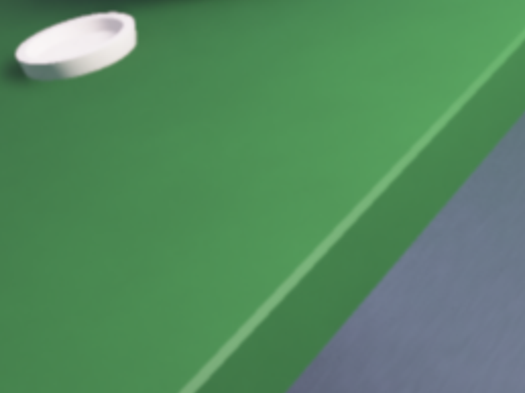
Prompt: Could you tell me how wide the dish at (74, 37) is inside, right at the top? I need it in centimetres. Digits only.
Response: 5

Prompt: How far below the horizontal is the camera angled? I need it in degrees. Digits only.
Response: 27

